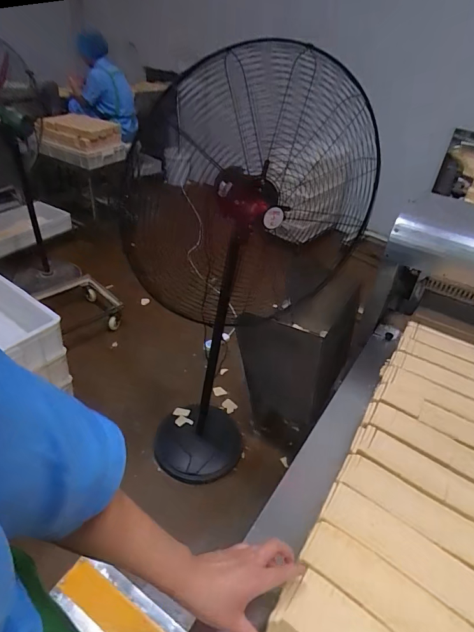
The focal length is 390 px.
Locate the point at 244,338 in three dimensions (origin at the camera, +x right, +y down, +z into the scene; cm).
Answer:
(3.3, 9.3, 160.0)

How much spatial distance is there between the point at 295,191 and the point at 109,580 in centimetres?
130.7

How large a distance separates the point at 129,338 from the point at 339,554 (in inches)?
82.33

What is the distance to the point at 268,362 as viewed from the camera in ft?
5.573

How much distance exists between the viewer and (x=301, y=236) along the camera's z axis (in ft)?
4.015

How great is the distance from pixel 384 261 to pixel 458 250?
22.1 centimetres

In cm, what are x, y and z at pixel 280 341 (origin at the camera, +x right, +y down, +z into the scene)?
(17.7, 10.3, 160.0)

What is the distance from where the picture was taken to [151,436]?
1.804 m

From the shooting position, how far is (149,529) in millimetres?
420

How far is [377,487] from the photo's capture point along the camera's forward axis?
2.122 feet

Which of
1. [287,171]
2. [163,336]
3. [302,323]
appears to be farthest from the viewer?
[163,336]

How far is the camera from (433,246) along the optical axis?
1.083 m

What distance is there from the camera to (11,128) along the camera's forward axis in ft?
7.440

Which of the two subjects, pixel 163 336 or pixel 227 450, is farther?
pixel 163 336

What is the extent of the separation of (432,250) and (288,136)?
1.673 feet

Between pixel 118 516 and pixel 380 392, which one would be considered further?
pixel 380 392

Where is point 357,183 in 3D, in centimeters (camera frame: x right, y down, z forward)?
(36.5, -40.4, 118.4)

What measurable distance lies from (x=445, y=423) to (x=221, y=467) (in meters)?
1.170

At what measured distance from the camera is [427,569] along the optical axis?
54.4 centimetres

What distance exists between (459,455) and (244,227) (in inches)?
31.79

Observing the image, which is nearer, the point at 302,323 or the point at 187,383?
the point at 302,323

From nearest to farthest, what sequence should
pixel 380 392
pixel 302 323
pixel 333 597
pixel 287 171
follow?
pixel 333 597
pixel 380 392
pixel 287 171
pixel 302 323

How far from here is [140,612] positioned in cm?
117.1
